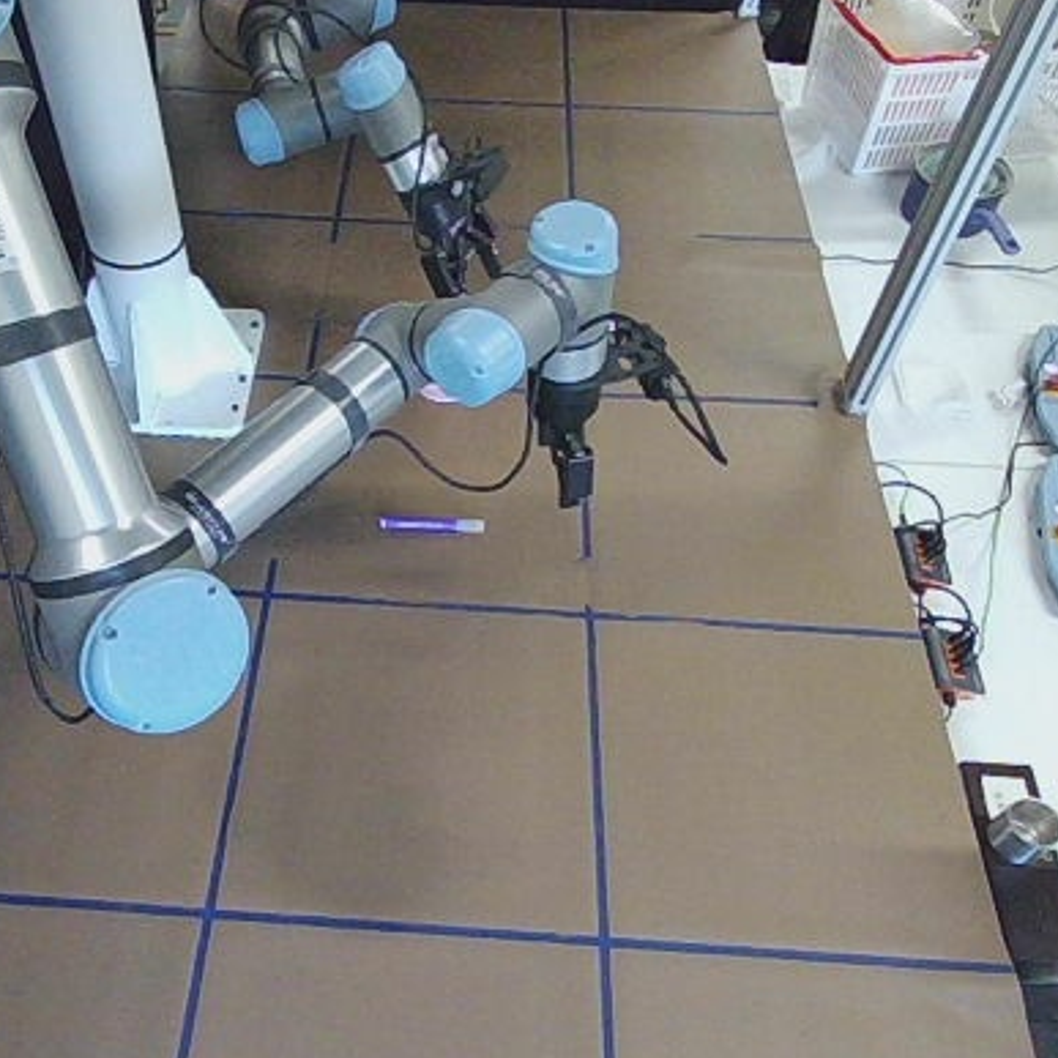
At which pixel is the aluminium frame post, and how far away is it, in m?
(947, 80), 1.795 m
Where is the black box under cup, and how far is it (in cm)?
(1037, 906), 106.6 cm
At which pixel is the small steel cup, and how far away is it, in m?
(1023, 829), 1.084 m
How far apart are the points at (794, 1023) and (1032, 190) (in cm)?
178.6
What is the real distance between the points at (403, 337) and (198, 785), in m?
0.527
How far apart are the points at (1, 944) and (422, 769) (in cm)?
46.4
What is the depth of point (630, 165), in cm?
180.9
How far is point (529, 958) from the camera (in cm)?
99.9
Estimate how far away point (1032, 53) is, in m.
1.022
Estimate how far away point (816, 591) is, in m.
1.261
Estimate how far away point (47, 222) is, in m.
0.612
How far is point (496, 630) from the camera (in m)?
1.223
